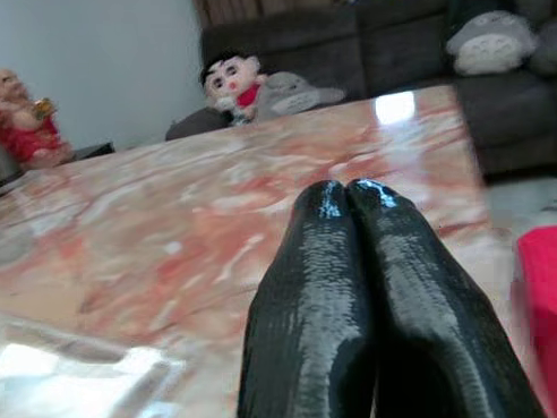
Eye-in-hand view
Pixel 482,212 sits 0.372 metres from the camera.
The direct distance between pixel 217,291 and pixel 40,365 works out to 0.138 metres.
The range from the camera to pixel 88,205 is 0.715 metres.
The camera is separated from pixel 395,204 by 0.080 metres.
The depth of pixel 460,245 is 0.339 metres.
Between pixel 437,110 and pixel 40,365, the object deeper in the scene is pixel 437,110.
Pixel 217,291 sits 0.373 metres from the camera.
